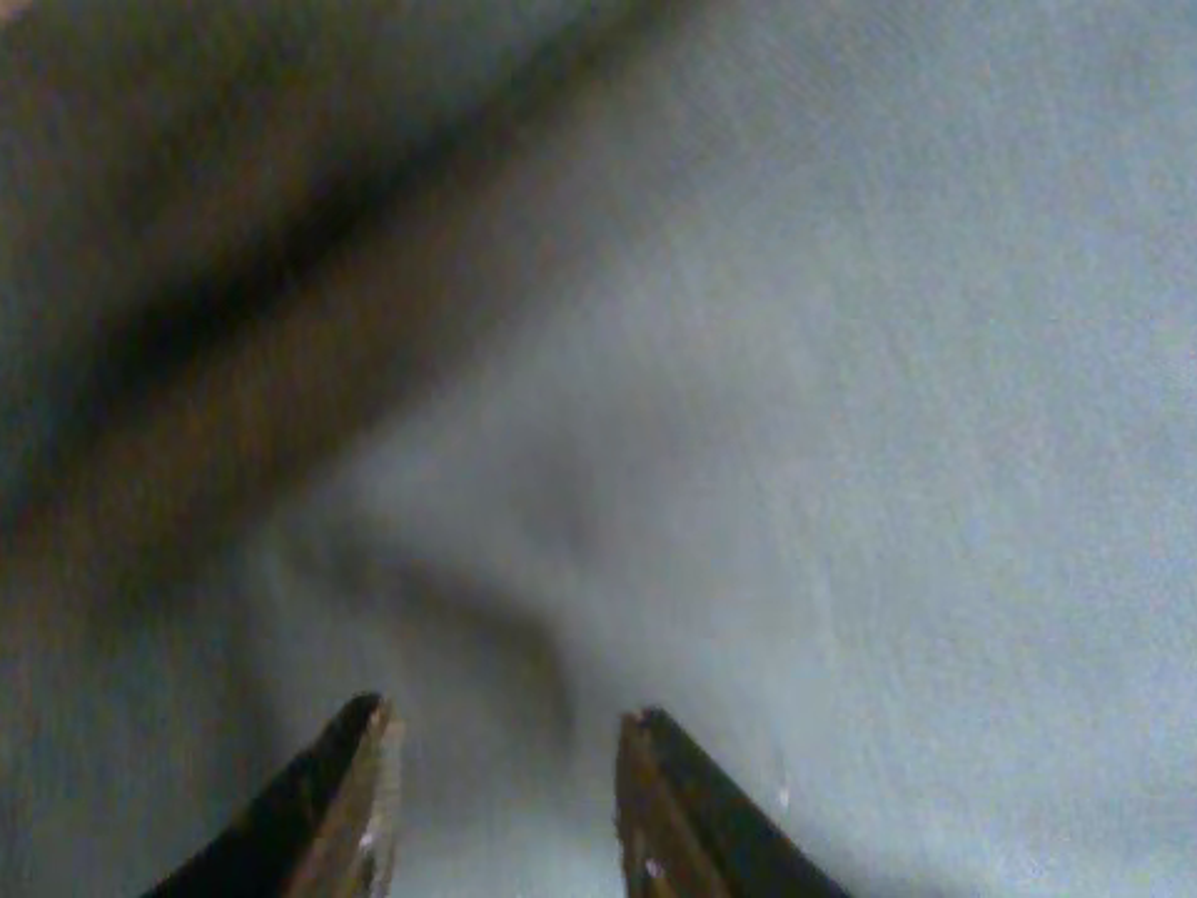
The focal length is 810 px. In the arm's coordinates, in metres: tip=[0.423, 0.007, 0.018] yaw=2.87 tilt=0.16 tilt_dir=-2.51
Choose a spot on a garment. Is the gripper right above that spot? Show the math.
Garment: pixel (547, 362)
Where the gripper would land: (491, 620)
Gap right in the image ≈ 0.008 m
Gap up in the image ≈ 0.039 m
Image right, in the arm's axes = (cos(yaw), sin(yaw)) = (cos(2.87), sin(2.87)) = (-0.963, 0.268)
Image up, in the arm's axes = (-sin(yaw), cos(yaw)) = (-0.268, -0.963)
Move = gap right · image right + gap up · image up = 0.008 · (-0.963, 0.268) + 0.039 · (-0.268, -0.963) = (-0.018, -0.035) m
Target = tip + move = (0.423, 0.007) + (-0.018, -0.035) = (0.405, -0.028) m
Distance to move = √((-0.018)² + (-0.035)²) = 0.039 m
Lined up (within 0.02 m)? 0.039 ≥ 0.02, so no
